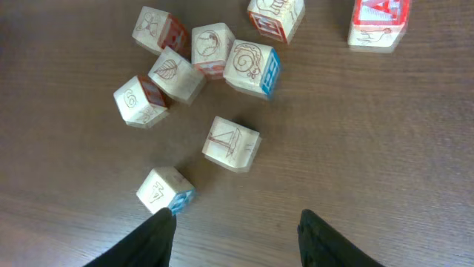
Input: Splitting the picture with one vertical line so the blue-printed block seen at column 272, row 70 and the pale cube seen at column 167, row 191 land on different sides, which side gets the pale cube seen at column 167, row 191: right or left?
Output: left
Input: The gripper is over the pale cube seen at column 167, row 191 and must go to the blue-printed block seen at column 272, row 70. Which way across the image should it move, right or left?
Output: right
